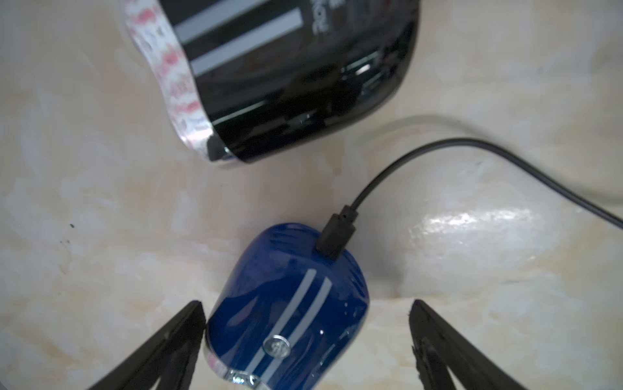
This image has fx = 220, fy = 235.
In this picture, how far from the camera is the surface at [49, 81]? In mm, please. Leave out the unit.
94
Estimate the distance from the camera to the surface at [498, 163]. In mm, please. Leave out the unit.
78
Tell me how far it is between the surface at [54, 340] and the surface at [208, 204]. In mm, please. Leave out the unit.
187
